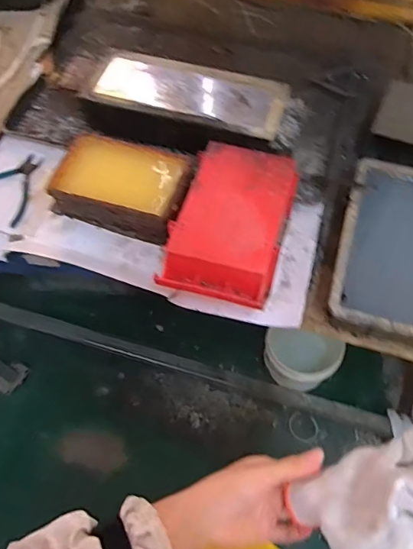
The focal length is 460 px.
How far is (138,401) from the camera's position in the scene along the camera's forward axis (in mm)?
1446

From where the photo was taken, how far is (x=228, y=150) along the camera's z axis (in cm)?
68.7

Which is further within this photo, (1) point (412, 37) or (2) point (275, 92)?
(1) point (412, 37)

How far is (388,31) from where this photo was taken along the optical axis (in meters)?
1.018

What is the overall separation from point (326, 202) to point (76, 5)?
2.434ft

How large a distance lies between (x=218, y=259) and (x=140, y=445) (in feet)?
3.240

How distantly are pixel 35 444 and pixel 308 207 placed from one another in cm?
116.8

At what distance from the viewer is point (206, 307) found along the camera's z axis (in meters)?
0.686

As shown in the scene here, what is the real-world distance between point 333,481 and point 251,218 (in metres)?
0.352

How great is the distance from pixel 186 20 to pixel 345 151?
540 millimetres

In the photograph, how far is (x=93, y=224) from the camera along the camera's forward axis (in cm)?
77.9

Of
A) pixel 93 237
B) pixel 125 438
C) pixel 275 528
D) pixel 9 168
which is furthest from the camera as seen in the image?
pixel 125 438

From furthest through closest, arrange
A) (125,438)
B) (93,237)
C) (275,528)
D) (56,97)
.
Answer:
(125,438) → (56,97) → (93,237) → (275,528)

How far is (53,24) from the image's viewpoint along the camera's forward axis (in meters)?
0.961

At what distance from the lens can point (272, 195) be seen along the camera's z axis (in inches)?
25.18

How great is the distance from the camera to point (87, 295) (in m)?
1.571

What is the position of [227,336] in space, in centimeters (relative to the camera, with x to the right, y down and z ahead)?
(7.4, 20.9, 153.2)

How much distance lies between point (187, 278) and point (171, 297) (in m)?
0.089

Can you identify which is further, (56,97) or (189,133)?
(56,97)

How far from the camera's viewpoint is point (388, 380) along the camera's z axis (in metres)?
1.447

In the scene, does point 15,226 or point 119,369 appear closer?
point 15,226

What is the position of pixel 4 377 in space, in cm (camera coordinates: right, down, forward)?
(-60.1, 31.0, 141.7)

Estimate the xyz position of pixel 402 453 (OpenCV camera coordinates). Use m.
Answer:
(0.160, 0.146, 0.359)
